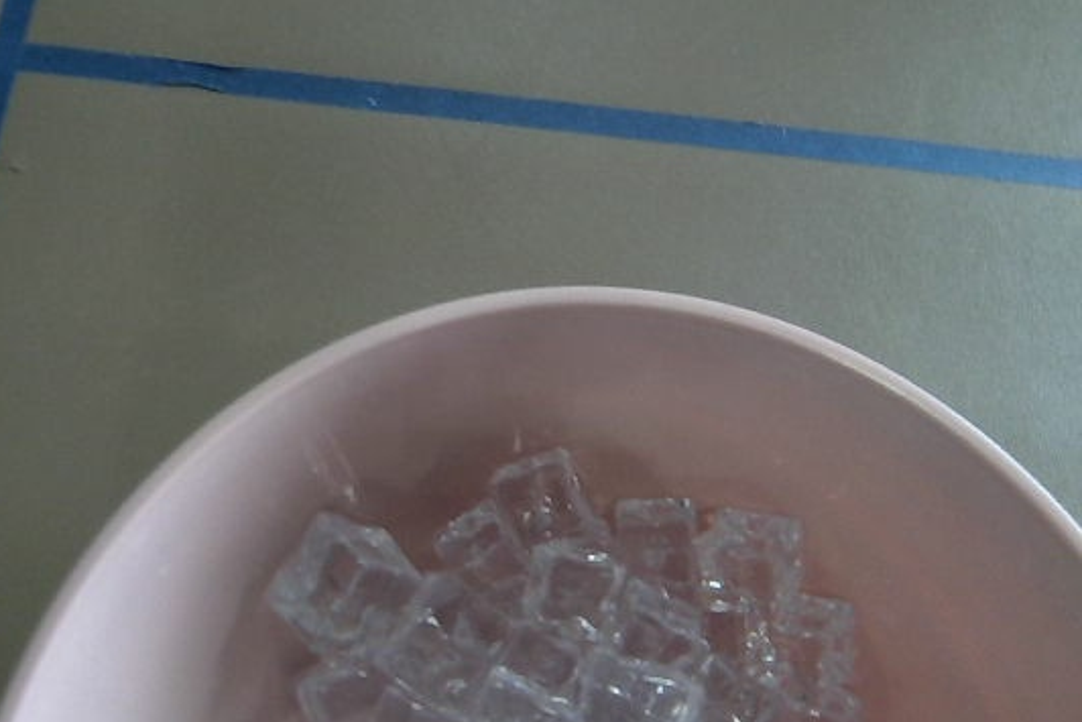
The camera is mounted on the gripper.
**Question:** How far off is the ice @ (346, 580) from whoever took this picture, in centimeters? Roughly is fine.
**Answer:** 21

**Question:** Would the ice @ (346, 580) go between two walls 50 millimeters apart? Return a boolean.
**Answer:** true

